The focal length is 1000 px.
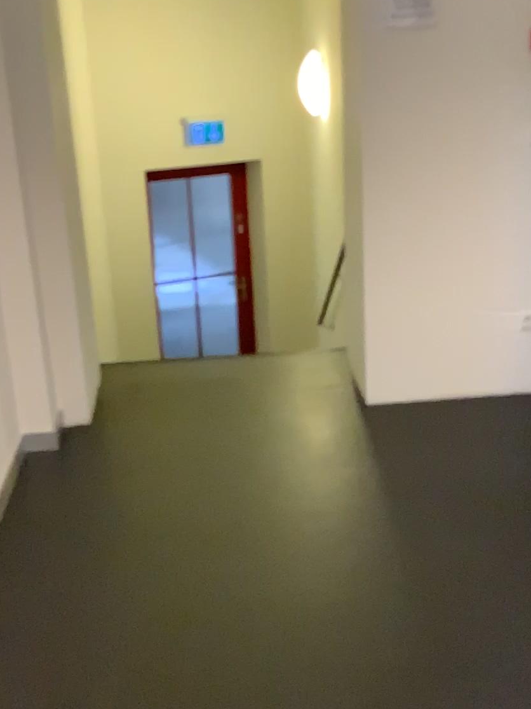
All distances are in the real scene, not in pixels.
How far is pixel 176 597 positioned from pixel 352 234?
6.31ft

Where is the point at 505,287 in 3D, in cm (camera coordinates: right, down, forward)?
(105, -29, 435)

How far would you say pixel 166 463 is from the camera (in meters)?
3.93

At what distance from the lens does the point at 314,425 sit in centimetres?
427

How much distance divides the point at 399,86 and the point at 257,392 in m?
1.56

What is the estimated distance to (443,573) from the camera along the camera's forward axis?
3.03 meters

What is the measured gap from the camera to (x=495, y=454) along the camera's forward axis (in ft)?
12.7

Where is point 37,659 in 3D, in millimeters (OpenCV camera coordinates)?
(-612, 820, 2687)

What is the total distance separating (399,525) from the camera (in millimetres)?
3346

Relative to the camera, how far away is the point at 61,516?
3514mm

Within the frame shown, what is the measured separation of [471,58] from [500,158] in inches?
16.8

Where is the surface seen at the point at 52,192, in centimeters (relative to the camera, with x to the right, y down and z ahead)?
(-88, -67, 417)

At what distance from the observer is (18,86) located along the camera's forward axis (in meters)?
3.89

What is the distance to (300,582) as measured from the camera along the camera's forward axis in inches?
119

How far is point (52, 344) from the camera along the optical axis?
4.14m
